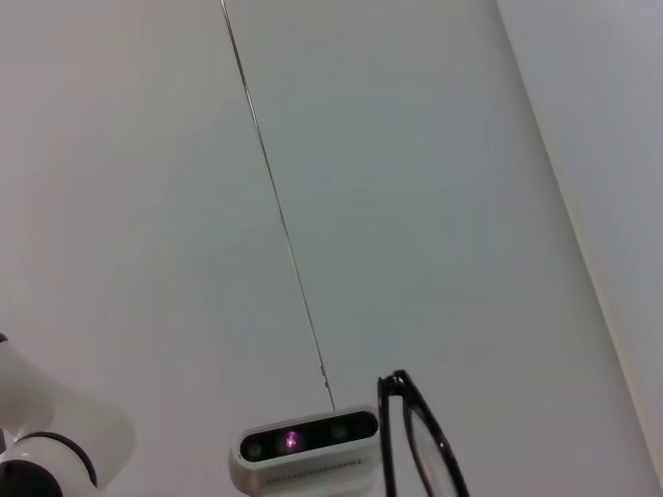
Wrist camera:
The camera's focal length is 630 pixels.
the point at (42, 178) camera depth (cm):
77
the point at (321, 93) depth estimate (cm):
78
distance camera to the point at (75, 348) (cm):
78
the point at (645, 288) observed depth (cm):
72
